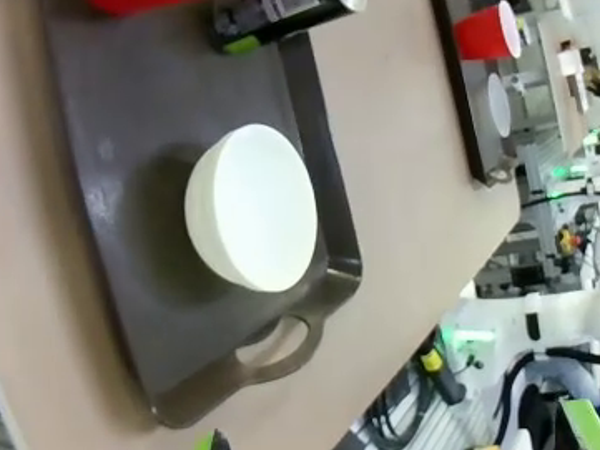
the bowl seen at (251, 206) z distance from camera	15.4 inches.
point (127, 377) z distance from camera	13.9 inches.
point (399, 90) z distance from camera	30.6 inches.
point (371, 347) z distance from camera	24.4 inches.
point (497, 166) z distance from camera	44.3 inches.
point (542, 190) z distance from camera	107.4 inches.
